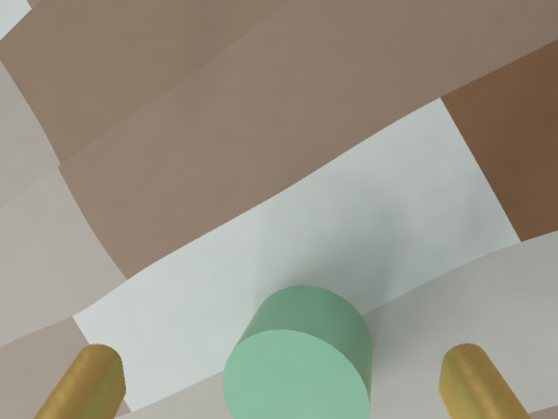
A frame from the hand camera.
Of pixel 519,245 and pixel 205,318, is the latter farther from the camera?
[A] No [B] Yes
[B]
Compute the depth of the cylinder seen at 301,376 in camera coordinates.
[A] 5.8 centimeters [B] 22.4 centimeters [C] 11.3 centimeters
[C]
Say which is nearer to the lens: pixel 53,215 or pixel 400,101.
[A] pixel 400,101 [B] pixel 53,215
[A]
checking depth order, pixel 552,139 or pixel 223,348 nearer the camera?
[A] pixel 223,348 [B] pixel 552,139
[B]
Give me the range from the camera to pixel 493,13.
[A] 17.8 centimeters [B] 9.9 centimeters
[B]
